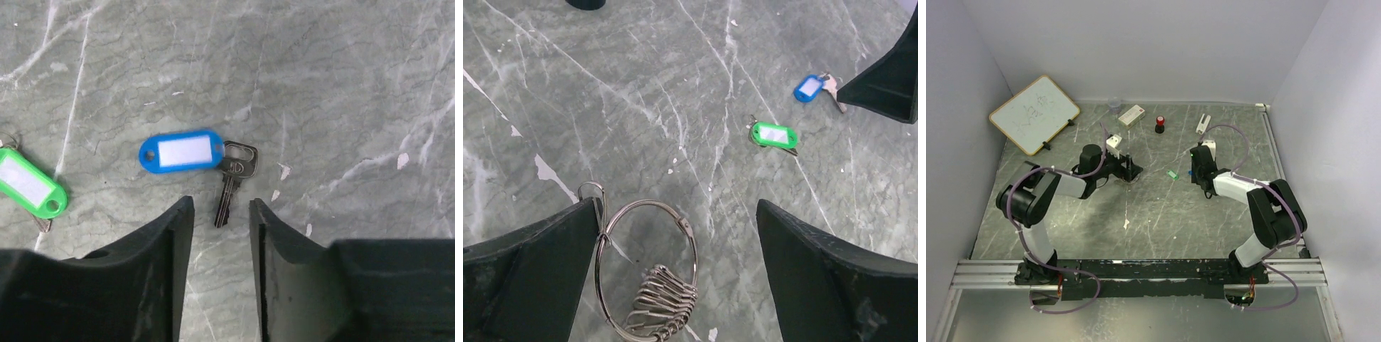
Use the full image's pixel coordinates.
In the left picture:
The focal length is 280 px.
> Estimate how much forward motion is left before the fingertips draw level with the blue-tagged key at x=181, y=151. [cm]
2.7 cm.
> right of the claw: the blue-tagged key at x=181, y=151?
No.
